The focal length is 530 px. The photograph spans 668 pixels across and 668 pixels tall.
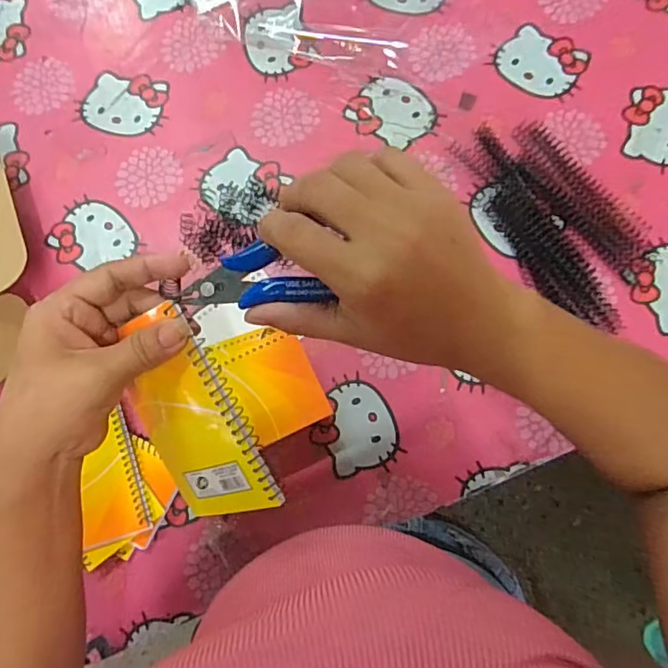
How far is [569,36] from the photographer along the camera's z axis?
1.896 ft

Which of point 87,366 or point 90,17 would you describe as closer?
point 87,366

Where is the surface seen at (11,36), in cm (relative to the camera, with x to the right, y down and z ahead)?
(-34.8, -31.5, 56.8)

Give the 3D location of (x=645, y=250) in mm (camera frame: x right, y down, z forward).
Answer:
(283, -73, 517)

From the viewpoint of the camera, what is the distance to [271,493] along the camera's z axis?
29.4 cm

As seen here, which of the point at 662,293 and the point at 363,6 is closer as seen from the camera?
the point at 662,293

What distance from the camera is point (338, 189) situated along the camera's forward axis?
242 millimetres

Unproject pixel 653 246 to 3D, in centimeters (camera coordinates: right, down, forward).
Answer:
(29.2, -7.8, 52.1)

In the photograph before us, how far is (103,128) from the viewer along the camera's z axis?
0.541 meters

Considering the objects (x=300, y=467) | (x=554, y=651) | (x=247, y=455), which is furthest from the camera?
(x=300, y=467)

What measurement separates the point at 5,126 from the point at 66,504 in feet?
1.455

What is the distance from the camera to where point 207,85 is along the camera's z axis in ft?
1.827

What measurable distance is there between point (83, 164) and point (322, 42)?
27.5cm

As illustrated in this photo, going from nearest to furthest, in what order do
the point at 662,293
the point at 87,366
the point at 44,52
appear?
the point at 87,366, the point at 662,293, the point at 44,52

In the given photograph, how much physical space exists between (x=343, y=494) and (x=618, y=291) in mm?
312

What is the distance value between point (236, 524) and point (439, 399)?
214mm

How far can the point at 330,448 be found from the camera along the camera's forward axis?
18.39 inches

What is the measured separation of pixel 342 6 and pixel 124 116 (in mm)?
253

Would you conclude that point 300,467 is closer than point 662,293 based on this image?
Yes

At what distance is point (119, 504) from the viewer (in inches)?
16.77

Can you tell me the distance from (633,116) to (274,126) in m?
0.352

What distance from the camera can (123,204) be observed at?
520 millimetres

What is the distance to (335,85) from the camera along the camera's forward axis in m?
0.560
